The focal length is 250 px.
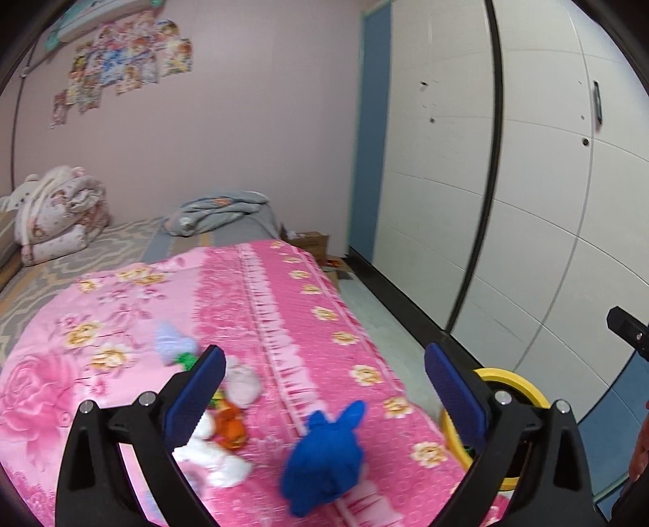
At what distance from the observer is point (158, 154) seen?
3.970 ft

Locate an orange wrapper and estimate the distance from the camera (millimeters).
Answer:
[231, 425], 248 millimeters

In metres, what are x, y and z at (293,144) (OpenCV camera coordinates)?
(-0.205, -0.885, 1.498)

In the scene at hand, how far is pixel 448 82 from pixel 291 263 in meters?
1.036

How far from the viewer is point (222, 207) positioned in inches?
45.84

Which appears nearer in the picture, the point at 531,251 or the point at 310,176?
the point at 531,251

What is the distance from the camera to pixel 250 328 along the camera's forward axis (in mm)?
446

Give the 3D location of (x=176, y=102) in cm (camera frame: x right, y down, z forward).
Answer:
(-94.4, -110.7, 108.5)

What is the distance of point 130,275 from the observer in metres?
0.600

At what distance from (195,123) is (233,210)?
71.5cm

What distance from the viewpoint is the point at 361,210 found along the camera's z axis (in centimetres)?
170.0

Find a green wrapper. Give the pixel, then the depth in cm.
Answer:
(187, 359), 29.9 cm

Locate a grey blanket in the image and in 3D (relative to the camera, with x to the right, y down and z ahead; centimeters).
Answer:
(222,211), at (-51.1, -32.8, 115.2)

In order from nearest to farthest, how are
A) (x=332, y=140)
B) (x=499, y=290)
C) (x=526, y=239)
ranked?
1. (x=526, y=239)
2. (x=499, y=290)
3. (x=332, y=140)

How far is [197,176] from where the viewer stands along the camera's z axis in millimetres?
1385

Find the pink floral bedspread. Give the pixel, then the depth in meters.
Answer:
(284, 308), 0.518 meters

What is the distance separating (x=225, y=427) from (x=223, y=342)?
0.186m

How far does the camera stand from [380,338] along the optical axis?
1.304 meters

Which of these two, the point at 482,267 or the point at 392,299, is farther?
the point at 392,299

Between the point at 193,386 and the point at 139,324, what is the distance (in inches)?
19.25

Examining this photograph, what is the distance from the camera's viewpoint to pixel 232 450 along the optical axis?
23.1 cm
